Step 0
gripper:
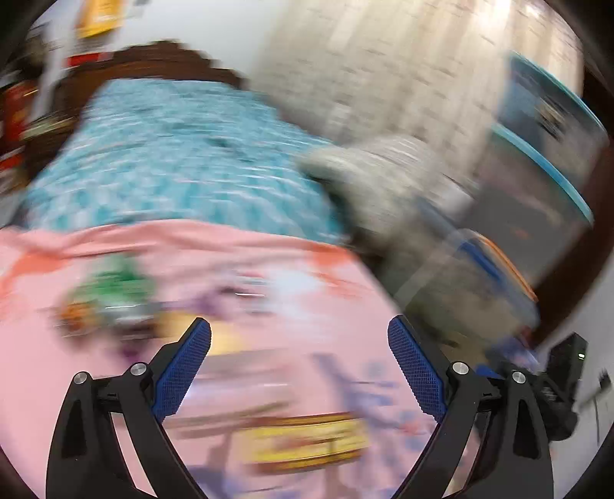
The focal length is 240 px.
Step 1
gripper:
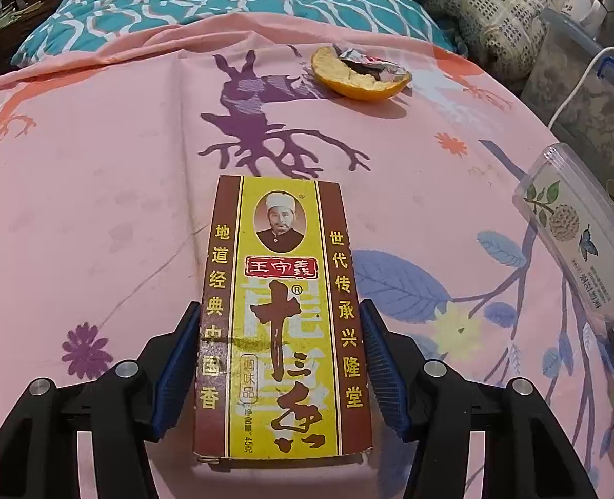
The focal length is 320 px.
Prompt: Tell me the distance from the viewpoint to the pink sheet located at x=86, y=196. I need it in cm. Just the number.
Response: 15.2

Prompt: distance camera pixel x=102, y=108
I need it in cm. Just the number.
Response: 20.6

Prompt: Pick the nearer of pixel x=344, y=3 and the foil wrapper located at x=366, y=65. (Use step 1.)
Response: foil wrapper located at x=366, y=65

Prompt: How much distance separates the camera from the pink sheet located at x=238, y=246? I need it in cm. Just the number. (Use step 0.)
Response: 41.8

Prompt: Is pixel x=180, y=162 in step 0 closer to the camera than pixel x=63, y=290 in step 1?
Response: No

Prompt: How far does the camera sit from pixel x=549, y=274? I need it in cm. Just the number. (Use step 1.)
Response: 18.2

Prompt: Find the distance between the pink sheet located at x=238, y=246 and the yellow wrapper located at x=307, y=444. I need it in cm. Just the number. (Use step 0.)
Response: 33.7

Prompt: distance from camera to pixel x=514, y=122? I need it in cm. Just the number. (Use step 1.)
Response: 33.3

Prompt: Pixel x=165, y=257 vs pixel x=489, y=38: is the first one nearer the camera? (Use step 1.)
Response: Yes

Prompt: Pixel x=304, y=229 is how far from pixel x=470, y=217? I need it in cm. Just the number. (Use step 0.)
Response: 45.0

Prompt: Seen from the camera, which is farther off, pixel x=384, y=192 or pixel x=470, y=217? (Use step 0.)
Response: pixel x=384, y=192

